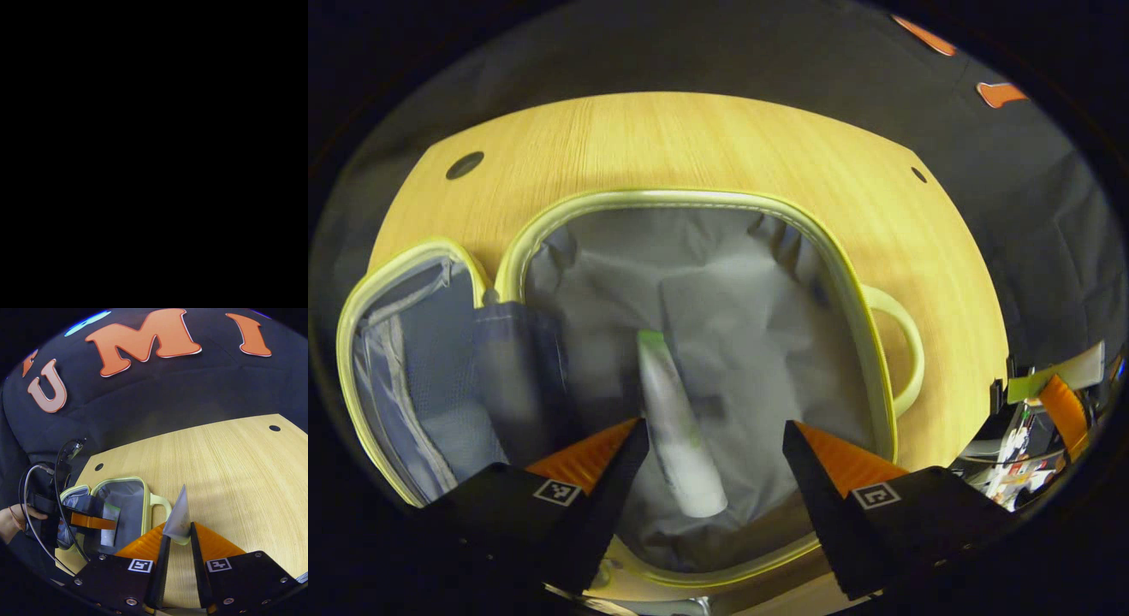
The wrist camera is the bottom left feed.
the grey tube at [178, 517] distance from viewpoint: 118 mm
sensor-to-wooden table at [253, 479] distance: 318 mm
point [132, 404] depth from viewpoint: 503 mm
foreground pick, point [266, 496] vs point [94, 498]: point [266, 496]
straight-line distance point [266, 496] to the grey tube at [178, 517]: 311 mm
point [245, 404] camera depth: 459 mm
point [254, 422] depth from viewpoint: 493 mm
